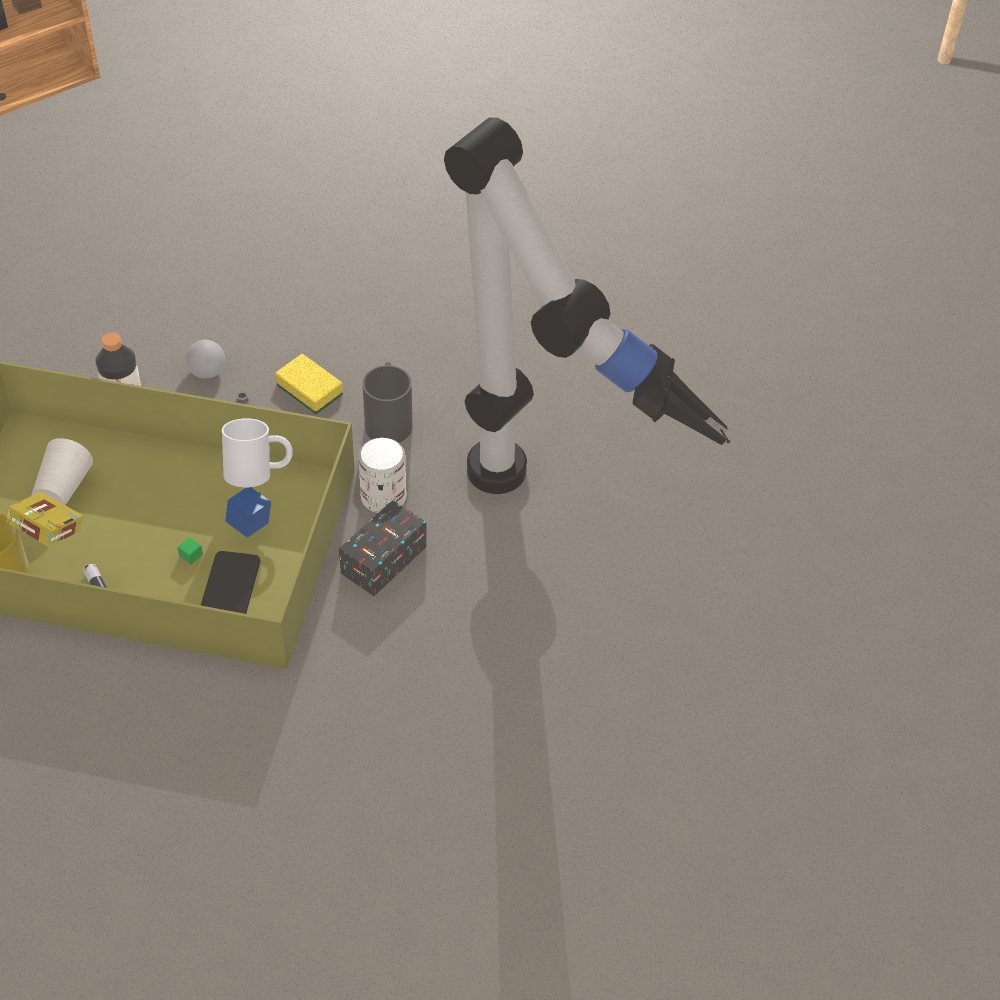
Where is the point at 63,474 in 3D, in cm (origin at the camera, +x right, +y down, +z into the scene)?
(-69.4, -4.1, 276.5)

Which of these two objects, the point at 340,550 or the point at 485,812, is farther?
the point at 340,550

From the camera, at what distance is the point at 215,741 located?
254.2cm

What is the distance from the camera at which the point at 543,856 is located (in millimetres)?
2438

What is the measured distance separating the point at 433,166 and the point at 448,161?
99.7 cm

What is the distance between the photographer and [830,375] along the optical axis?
303.7 centimetres

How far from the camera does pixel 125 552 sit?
9.027 ft

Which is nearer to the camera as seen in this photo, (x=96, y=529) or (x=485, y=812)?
(x=485, y=812)

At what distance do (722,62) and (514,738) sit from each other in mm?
1682

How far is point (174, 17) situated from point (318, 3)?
0.30 metres

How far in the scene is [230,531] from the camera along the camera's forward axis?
109.57 inches

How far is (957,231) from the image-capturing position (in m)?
3.28

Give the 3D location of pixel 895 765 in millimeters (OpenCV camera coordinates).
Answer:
(578, 388, 2544)

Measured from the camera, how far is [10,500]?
281.2 cm

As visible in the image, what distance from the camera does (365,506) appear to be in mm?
2819

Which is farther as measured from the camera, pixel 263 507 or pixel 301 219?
pixel 301 219

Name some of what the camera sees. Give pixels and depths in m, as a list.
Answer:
- sponge (309, 383): 2.951 m
- cube (248, 511): 2.706 m

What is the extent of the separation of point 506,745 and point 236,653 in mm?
432
